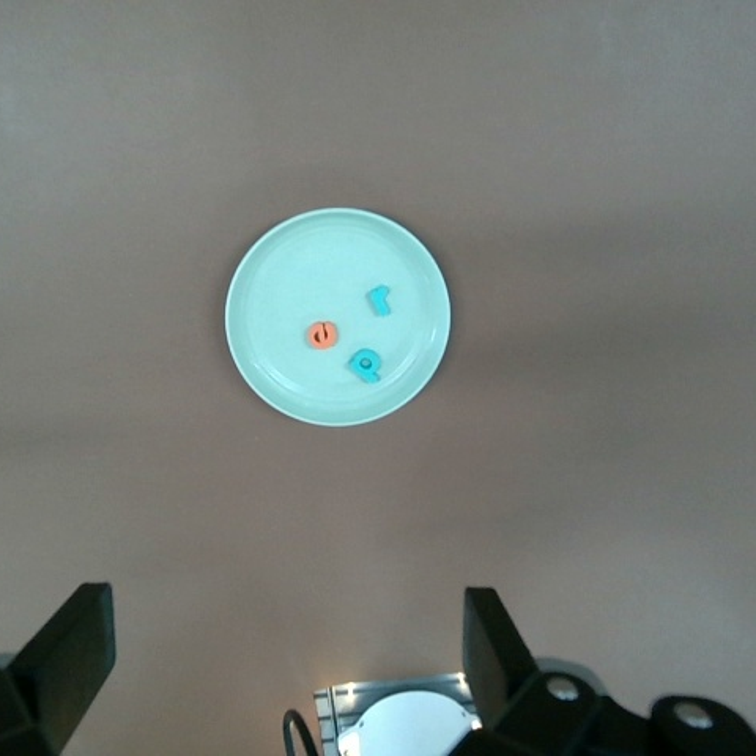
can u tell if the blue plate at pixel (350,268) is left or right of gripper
right
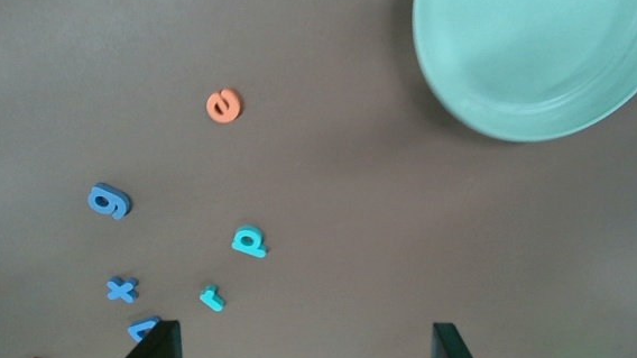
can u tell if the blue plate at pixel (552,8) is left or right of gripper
right
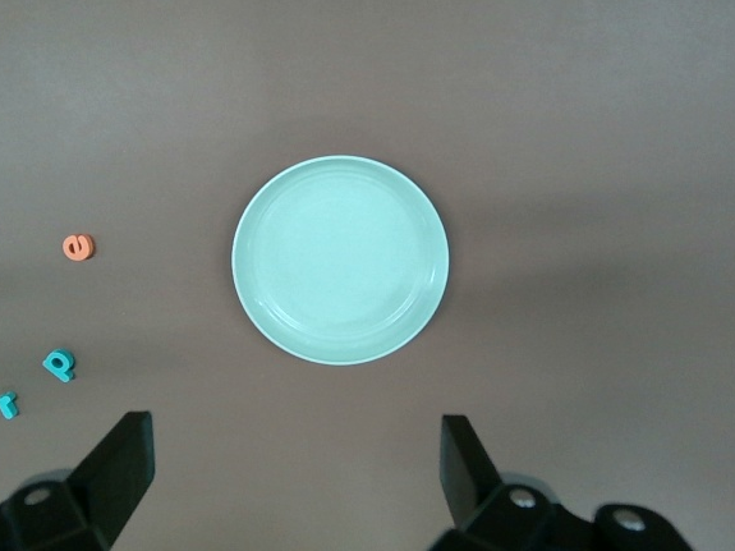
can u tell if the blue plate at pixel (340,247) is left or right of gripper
right
